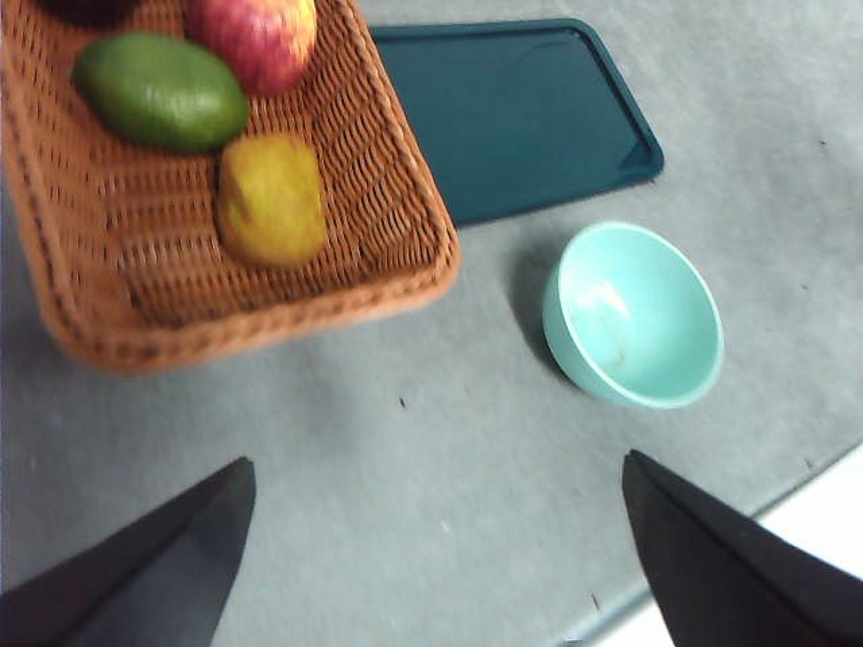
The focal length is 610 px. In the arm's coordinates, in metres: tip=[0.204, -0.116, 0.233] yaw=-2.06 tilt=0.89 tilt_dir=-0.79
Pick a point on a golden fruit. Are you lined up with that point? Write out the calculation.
Golden fruit: at (273, 197)
Spot straight below the gripper: (299, 574)
Error right in the picture ≈ -0.039 m
Error up in the picture ≈ 0.167 m
Picture right, in the arm's axes = (cos(yaw), sin(yaw)) = (cos(-2.06), sin(-2.06)) = (-0.470, -0.883)
Picture up, in the arm's axes = (-sin(yaw), cos(yaw)) = (0.883, -0.470)
Move = error right · picture right + error up · picture up = -0.039 · (-0.470, -0.883) + 0.167 · (0.883, -0.470) = (0.166, -0.044) m
Target = tip + move = (0.204, -0.116) + (0.166, -0.044) = (0.370, -0.160) m
Length of the move = √(0.166² + (-0.044)²) = 0.172 m
Lined up (within 0.02 m)? 0.172 ≥ 0.02, so no
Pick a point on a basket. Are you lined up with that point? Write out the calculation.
Basket: at (405, 255)
Spot straight below the gripper: (299, 574)
Error right in the picture ≈ 0.036 m
Error up in the picture ≈ 0.163 m
Picture right, in the arm's axes = (cos(yaw), sin(yaw)) = (cos(-2.06), sin(-2.06)) = (-0.470, -0.883)
Picture up, in the arm's axes = (-sin(yaw), cos(yaw)) = (0.883, -0.470)
Move = error right · picture right + error up · picture up = 0.036 · (-0.470, -0.883) + 0.163 · (0.883, -0.470) = (0.127, -0.108) m
Target = tip + move = (0.204, -0.116) + (0.127, -0.108) = (0.331, -0.224) m
Length of the move = √(0.127² + (-0.108)²) = 0.167 m
Lined up (within 0.02 m)? 0.167 ≥ 0.02, so no
